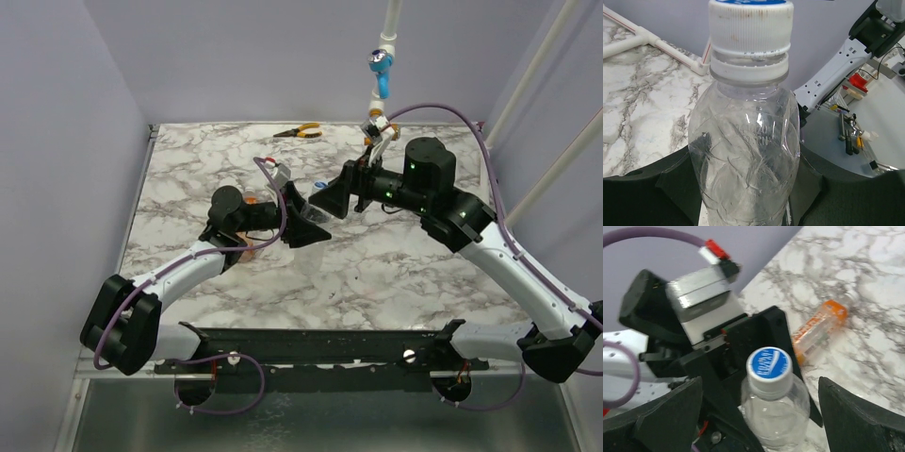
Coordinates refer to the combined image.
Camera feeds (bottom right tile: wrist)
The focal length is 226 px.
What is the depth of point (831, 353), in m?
0.519
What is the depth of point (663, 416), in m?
0.093
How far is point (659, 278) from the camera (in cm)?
22.8
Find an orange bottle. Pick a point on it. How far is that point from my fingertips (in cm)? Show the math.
Where the fingertips would meet: pixel (759, 382), depth ≈ 14.9 cm
Orange bottle: pixel (816, 332), depth ≈ 49.7 cm
Forward = object depth − fingertip depth = 49.7 − 14.9 = 34.8 cm
Right of the fingertips ≈ 11.4 cm
Down from the fingertips ≈ -6.7 cm
Straight-line distance = √(forward² + right² + down²) = √(34.8² + 11.4² + (-6.7)²) = 37.2 cm
